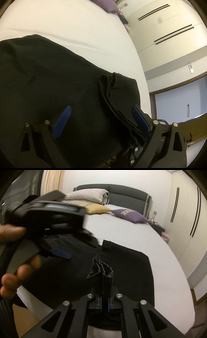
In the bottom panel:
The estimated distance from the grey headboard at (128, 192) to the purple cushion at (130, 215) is 55.3 inches.
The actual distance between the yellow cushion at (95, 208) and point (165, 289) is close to 42.6 inches.
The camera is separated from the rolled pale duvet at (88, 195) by 47.4 inches.
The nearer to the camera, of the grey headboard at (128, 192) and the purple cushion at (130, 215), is the purple cushion.
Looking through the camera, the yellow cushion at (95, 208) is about 35.5 inches away.
